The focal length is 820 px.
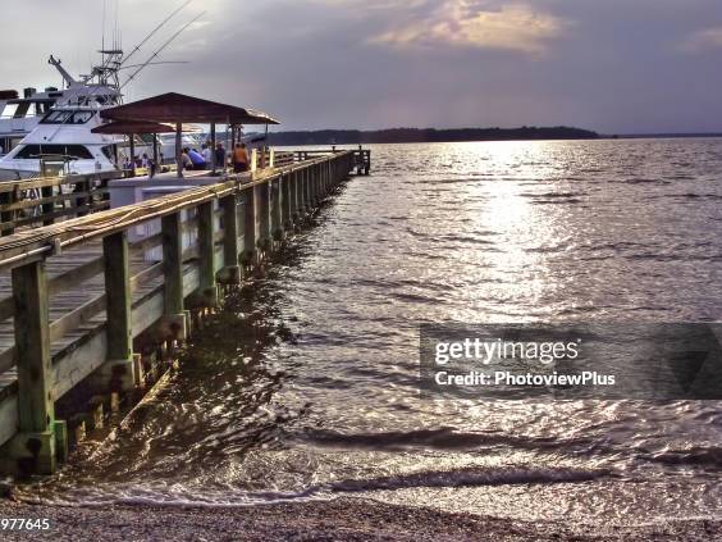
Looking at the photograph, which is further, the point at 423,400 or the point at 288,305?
the point at 288,305

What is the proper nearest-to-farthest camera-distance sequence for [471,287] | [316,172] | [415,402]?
[415,402], [471,287], [316,172]

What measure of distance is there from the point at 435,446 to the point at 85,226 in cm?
344

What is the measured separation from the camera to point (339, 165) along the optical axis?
5686 centimetres

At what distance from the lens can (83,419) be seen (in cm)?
689

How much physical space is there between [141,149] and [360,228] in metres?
15.7

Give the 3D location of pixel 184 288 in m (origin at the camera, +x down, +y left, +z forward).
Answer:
(0.24, 2.31, 10.76)

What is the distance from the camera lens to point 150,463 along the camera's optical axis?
6.46 meters

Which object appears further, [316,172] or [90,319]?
[316,172]

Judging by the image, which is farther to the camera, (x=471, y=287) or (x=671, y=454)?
(x=471, y=287)

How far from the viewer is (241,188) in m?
14.0

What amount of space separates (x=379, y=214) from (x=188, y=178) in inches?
756

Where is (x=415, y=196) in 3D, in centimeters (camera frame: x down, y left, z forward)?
(-428, -314, 4749)

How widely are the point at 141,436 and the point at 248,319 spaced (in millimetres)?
5537

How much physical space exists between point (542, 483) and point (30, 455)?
371 centimetres

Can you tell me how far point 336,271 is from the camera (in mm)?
18166

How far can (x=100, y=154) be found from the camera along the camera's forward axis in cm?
3401

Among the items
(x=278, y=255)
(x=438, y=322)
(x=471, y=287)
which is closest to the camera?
(x=438, y=322)

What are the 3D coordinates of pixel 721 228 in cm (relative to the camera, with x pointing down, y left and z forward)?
(-146, -1244, 2855)

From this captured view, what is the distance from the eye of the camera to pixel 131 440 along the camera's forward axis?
6965 millimetres

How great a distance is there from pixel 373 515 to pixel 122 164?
3055 cm

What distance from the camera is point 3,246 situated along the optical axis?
5020mm

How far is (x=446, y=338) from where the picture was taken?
11354 mm
